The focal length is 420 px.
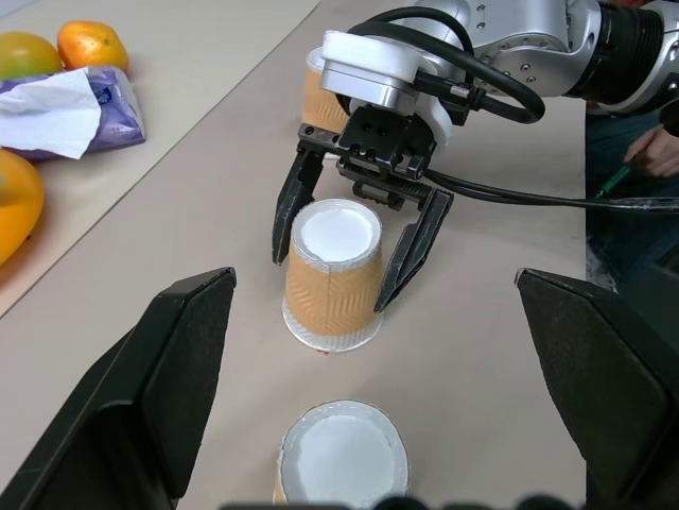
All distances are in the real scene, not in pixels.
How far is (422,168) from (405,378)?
13.0 centimetres

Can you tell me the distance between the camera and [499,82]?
8.06 inches

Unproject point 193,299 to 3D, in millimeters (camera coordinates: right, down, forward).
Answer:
(-27, 8, 78)

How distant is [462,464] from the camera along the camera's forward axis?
0.23 metres

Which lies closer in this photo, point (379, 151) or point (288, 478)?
point (288, 478)

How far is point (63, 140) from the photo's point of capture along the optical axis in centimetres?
35.9

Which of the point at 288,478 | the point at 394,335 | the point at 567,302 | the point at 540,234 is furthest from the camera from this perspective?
the point at 540,234

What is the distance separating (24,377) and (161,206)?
0.16m

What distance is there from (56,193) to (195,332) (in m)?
0.37

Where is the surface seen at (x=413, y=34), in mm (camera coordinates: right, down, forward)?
(36, -110, 202)

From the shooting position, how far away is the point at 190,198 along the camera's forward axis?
1.200 ft

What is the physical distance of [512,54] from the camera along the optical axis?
0.822ft

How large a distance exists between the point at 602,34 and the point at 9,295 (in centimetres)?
43.5

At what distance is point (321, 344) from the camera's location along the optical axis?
27.3 centimetres

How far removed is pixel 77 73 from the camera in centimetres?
35.9

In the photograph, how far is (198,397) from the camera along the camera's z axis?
7.9 centimetres

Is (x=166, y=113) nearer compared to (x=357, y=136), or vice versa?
(x=357, y=136)

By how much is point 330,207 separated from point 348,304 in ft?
0.19

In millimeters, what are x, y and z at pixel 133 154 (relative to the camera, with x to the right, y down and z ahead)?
(-201, -101, 402)

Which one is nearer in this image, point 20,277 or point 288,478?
point 288,478

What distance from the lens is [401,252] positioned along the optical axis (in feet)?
0.82

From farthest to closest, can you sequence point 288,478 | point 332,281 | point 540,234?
1. point 540,234
2. point 332,281
3. point 288,478

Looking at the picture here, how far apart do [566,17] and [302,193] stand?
0.645 feet
